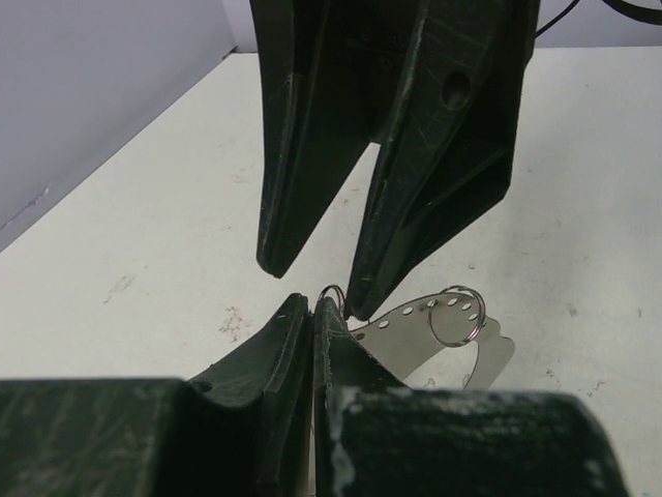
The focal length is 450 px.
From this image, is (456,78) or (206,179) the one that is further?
(206,179)

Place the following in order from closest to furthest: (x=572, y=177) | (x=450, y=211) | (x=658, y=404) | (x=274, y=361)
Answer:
1. (x=274, y=361)
2. (x=450, y=211)
3. (x=658, y=404)
4. (x=572, y=177)

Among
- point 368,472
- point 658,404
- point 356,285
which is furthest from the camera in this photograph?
point 658,404

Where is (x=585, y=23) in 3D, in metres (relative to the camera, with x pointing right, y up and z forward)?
(0.349, 0.308, 0.611)

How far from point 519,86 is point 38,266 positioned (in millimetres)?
531

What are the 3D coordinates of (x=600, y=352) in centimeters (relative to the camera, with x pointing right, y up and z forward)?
(18.1, -7.0, 29.8)

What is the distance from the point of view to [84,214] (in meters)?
0.549

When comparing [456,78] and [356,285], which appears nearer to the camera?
[456,78]

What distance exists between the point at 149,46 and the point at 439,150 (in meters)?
0.729

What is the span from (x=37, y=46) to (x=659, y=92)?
743 mm

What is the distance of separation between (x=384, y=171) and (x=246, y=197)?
0.381 meters

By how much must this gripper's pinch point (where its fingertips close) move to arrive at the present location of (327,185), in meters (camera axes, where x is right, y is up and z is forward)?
(0.005, 0.043, 0.027)

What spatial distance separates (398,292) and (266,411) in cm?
31.4

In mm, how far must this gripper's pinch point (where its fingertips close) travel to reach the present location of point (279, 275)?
29

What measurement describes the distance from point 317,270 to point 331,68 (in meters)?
0.263

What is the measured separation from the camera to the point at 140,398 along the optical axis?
0.107 feet

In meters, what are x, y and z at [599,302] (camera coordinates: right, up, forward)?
(0.196, -0.040, 0.324)

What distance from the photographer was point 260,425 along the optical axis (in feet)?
0.182

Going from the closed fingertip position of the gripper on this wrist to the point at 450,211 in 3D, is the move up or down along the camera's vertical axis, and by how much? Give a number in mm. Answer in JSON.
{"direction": "up", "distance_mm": 33}

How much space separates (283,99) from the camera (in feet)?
0.504

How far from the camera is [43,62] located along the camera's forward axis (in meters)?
0.579

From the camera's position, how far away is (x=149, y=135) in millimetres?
662

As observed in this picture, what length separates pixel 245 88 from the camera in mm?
710

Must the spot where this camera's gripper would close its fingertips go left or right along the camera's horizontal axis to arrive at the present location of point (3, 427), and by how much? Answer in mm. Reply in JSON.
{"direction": "left", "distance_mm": 17}

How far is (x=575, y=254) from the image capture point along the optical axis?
35.8 cm

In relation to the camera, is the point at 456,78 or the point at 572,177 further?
the point at 572,177

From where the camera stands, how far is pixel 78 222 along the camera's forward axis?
542 millimetres
